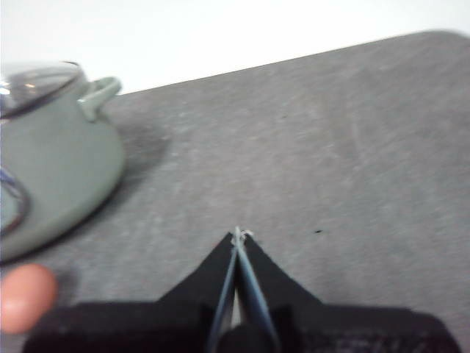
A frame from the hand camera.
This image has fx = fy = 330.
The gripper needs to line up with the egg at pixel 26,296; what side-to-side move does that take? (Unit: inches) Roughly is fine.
Probably 6 inches to the left.
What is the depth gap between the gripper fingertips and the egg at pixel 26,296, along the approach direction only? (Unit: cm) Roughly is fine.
9 centimetres in the pointing direction.
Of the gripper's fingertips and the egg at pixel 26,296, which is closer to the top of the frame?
The gripper's fingertips are closer to the top edge than the egg at pixel 26,296.
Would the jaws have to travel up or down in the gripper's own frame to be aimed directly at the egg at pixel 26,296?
You'd move down.
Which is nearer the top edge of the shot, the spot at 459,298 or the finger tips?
The finger tips are nearer the top of the shot than the spot at 459,298.
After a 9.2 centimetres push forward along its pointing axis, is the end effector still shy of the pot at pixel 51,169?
Yes.
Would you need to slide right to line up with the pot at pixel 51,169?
No.
